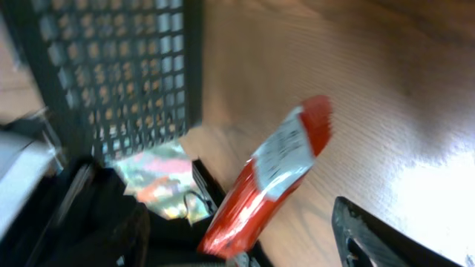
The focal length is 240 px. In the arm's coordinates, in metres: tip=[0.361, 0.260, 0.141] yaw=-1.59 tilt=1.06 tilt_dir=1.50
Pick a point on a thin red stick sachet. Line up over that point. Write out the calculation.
Thin red stick sachet: at (280, 162)
Going straight down, the gripper lands at: (429, 143)
Error right in the image ~ 0.006 m (measured in the arm's xy plane; from this camera angle, the point appears left of the landing spot)
Error up in the image ~ 0.026 m (measured in the arm's xy plane; from this camera angle, the point appears below the landing spot)
Image right, in the arm's axes = (cos(yaw), sin(yaw)) = (cos(-1.59), sin(-1.59)) = (-0.019, -1.000)
Image up, in the arm's axes = (-sin(yaw), cos(yaw)) = (1.000, -0.019)
Move = error right * image right + error up * image up = 0.006 * (-0.019, -1.000) + 0.026 * (1.000, -0.019) = (0.026, -0.006) m
New position = tip + move = (0.361, 0.260) + (0.026, -0.006) = (0.387, 0.254) m
Distance to move = sqrt(0.026**2 + (-0.006)**2) = 0.027 m
Already lined up (within 0.02 m)? 0.027 >= 0.02, so no
